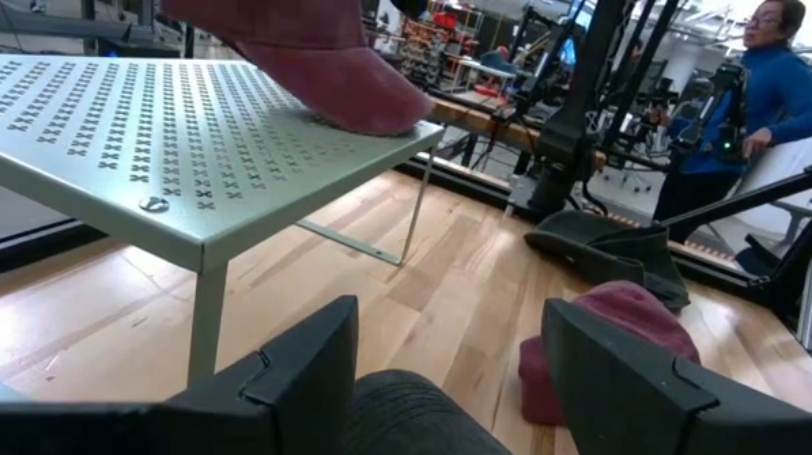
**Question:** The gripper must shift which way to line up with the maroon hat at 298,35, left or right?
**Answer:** left

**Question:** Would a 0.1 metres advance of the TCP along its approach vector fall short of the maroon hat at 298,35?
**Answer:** yep

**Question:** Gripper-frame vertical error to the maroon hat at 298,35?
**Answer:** up by 0.090 metres

